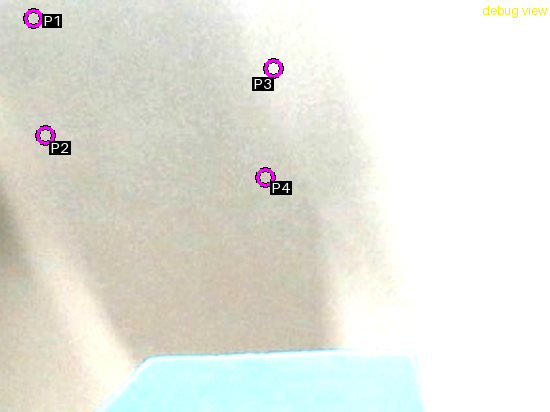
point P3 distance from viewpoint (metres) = 0.235
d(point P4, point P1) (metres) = 0.093
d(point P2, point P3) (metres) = 0.079
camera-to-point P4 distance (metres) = 0.238
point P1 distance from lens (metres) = 0.249
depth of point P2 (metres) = 0.250
